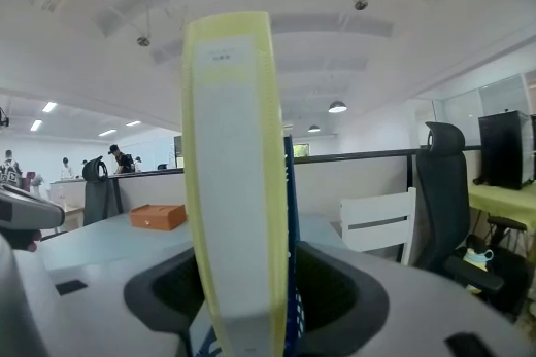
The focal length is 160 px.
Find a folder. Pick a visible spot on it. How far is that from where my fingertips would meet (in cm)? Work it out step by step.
Where the fingertips would meet: pixel (244, 240), depth ≈ 10.7 cm
Folder: pixel (232, 185), depth ≈ 6.8 cm
Ahead = object depth − fingertip depth = 6.8 − 10.7 = -3.9 cm
Right of the fingertips ≈ -0.3 cm
Down from the fingertips ≈ -4.5 cm
Distance = √(ahead² + right² + down²) = √((-3.9)² + (-0.3)² + (-4.5)²) = 6.0 cm
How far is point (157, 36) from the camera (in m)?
2.08
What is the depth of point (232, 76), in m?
0.07
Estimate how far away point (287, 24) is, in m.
2.31
